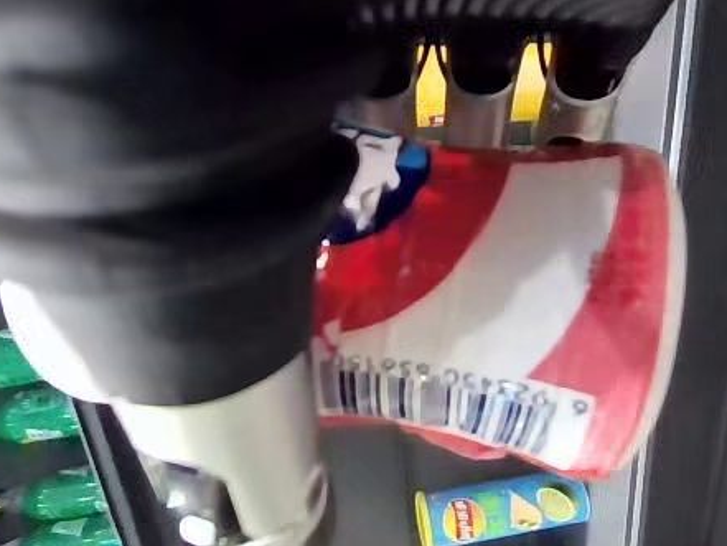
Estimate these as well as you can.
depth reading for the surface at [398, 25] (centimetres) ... 6.6
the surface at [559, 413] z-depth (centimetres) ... 8.5
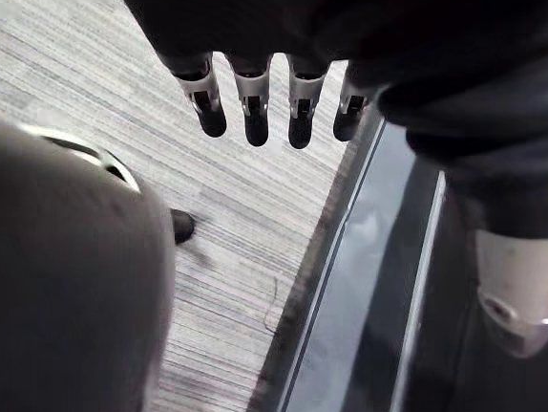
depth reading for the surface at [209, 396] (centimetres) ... 52.3
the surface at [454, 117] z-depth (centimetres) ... 5.9
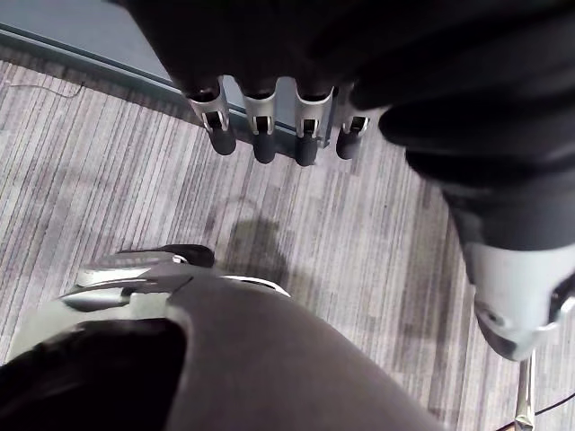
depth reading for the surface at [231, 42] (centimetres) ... 7.2
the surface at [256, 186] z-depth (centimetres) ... 60.7
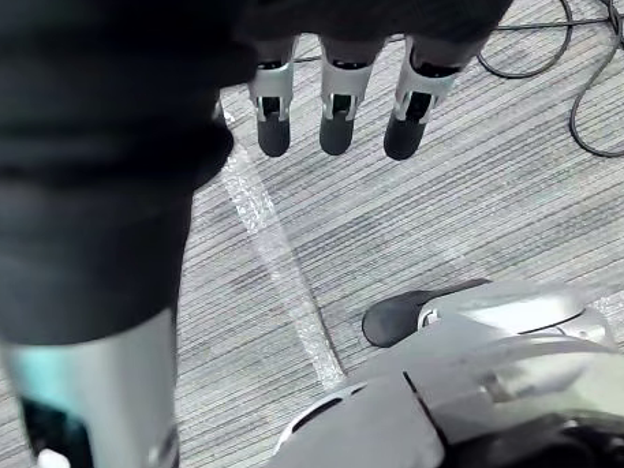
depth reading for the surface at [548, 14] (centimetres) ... 61.1
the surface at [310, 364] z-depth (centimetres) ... 62.1
